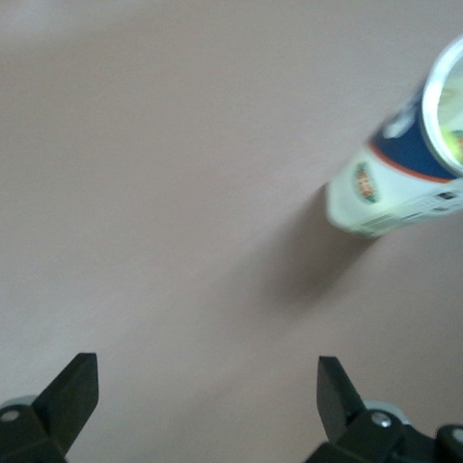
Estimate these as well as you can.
<question>I need the distance between the fingertips and the can. Give it in cm.</question>
<answer>15</answer>
